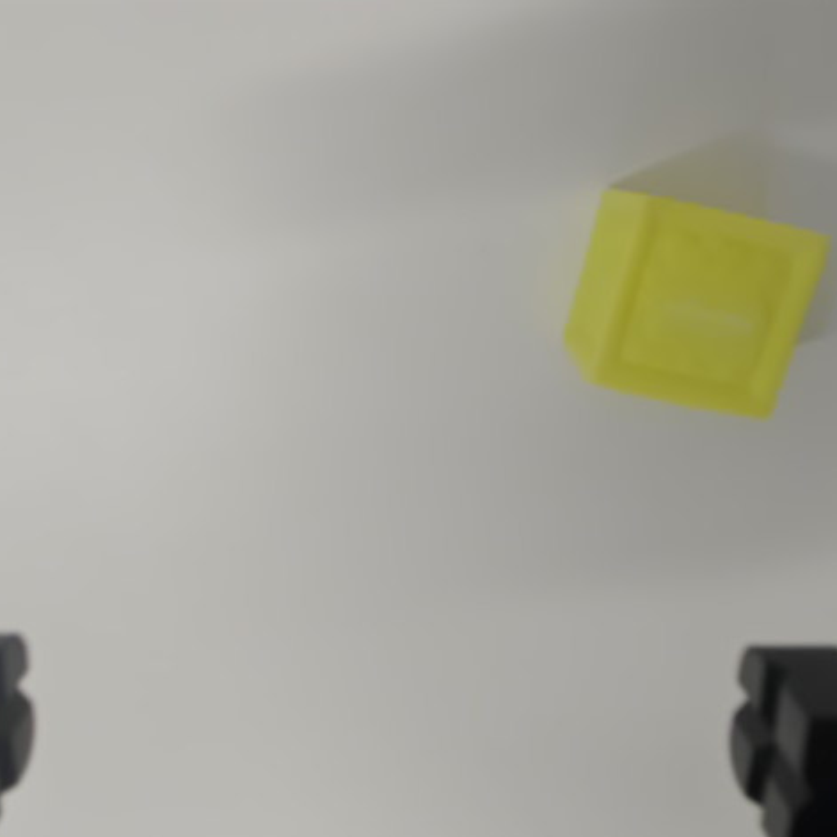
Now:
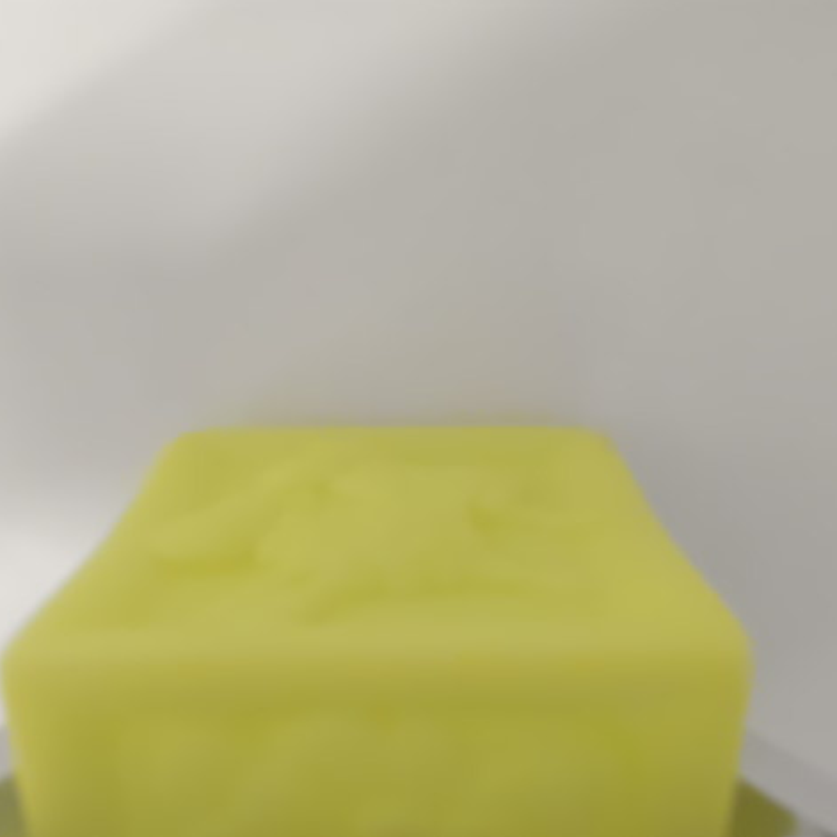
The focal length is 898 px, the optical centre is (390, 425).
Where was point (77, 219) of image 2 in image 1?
[593, 95]
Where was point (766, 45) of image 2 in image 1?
out of view
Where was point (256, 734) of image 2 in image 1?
[687, 235]
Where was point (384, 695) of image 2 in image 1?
[725, 231]
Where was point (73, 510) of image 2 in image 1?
[547, 210]
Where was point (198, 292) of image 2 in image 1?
[626, 132]
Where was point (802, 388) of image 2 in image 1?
[835, 222]
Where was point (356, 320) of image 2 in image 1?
[679, 157]
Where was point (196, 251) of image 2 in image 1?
[631, 116]
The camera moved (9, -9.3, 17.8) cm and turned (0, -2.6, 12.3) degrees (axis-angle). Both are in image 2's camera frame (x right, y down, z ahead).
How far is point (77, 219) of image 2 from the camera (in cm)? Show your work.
Same point in image 1: (593, 95)
Lens distortion: small
With the camera's turn undone = (593, 95) rotated by (0, 2.6, -12.3) degrees = (560, 51)
Disparity in x = 560 - 77 = 483 px
Pixels from centre = 560 - 390 = 170 px
Depth = (focal length * move right - pixels from centre * move ahead) / disparity = (898 * 9 - 170 * 17.8) / 483 = (8082 - 3026) / 483 = 5056 / 483 = 10.5 cm
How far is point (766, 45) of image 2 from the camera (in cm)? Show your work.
Same point in image 1: out of view, so can't triangulate
Depth by eye ≈ 10.1 cm
